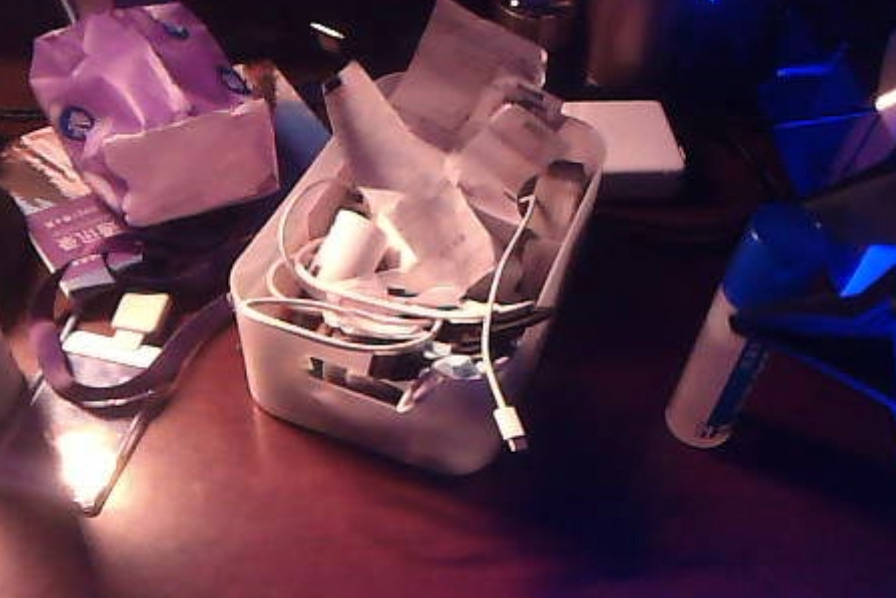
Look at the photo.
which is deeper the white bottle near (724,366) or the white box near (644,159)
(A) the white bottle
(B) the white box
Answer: B
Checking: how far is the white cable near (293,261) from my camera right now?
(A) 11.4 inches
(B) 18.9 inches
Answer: B
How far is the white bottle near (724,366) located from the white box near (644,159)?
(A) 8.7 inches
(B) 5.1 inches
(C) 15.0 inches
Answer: A
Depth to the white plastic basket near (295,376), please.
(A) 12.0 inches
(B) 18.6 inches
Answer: B
